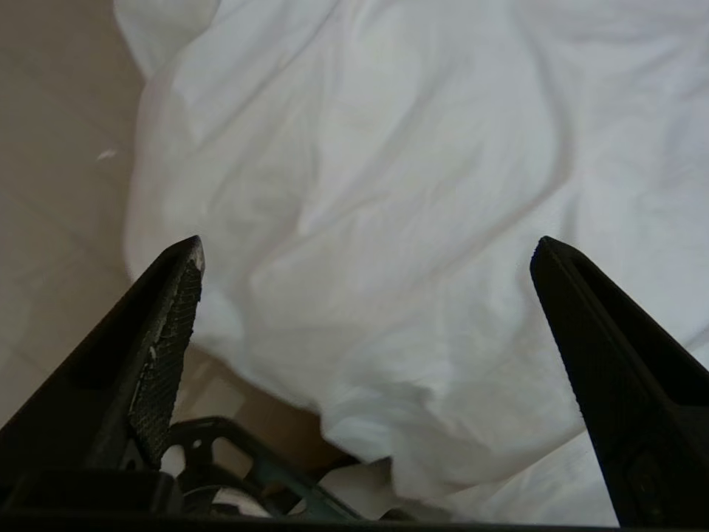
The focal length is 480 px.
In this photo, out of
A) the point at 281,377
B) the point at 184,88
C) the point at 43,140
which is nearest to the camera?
the point at 184,88

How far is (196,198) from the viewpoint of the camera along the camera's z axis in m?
0.431

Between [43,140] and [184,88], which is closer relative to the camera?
[184,88]

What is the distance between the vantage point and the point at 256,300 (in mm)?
449

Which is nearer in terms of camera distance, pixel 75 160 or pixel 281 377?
pixel 281 377

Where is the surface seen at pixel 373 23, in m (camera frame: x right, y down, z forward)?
(0.016, -0.209, 0.417)

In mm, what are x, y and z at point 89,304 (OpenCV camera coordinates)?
(-450, 65, 788)

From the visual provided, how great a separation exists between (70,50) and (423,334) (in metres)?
0.954

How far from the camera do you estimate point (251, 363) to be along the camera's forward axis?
1.633 feet

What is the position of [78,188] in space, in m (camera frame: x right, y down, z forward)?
(-0.506, -0.142, 0.852)

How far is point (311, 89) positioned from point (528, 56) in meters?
0.207

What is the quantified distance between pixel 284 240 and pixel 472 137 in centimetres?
18.3

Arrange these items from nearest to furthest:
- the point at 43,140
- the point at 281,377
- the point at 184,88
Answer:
the point at 184,88 → the point at 281,377 → the point at 43,140

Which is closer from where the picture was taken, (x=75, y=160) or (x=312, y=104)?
(x=312, y=104)

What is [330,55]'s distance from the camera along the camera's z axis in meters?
0.404

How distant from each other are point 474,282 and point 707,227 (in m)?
0.230

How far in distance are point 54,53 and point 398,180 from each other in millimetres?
897

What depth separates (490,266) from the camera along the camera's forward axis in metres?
0.414

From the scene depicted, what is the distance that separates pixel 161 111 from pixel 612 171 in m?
0.400

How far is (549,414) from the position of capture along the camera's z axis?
43.2cm

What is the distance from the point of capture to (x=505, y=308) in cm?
41.7

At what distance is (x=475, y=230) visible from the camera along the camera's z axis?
1.352 ft

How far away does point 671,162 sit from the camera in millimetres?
478
